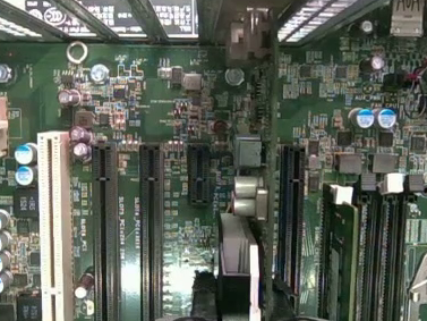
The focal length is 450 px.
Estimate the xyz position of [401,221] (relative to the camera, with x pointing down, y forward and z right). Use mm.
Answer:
(27, 197, 84)

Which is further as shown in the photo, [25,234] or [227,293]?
[25,234]

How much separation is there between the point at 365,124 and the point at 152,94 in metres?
0.093

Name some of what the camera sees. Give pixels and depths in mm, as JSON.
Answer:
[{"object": "memory stick", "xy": [342, 254], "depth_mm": 189}, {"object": "gpu", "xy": [240, 266], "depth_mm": 133}, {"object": "motherboard", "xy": [141, 91], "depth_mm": 193}]

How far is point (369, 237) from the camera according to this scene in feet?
0.659

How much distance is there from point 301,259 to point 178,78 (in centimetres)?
9.8

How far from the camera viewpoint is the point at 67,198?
0.193 metres

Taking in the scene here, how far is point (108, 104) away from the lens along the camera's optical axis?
7.61 inches

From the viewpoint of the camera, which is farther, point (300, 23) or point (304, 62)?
point (304, 62)

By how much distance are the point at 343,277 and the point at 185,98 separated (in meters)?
0.103

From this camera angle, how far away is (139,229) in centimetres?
19.9

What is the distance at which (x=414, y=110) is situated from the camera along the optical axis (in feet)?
0.644

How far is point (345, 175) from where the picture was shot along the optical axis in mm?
198

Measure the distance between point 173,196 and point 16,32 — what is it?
9.1 cm

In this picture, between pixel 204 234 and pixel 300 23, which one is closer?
pixel 300 23

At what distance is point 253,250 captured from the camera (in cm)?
13.5

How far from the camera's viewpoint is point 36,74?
191 millimetres

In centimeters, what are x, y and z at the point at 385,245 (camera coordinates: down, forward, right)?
(3.8, 20.1, 7.8)
